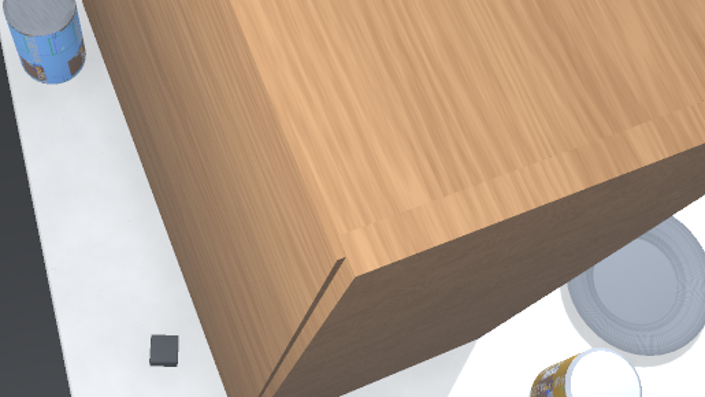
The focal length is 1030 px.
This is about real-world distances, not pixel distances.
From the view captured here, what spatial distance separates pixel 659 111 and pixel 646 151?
1.8 centimetres

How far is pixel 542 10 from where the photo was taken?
0.404 m

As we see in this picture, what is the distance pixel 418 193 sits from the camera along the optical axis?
37.3cm

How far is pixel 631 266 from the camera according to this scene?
1.102 meters

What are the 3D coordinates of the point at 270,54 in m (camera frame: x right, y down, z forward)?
(-0.031, -0.054, 0.381)

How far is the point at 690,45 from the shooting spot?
410 mm

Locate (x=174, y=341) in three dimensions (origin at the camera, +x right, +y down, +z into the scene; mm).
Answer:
(-168, 135, 984)

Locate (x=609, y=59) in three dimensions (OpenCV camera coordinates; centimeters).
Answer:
(10.1, -5.5, 40.2)

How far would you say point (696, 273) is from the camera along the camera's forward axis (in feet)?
3.611

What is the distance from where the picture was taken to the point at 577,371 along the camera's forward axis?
0.948m

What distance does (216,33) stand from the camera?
0.431 meters

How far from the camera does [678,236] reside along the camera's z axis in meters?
1.109

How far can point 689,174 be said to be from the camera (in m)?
0.472
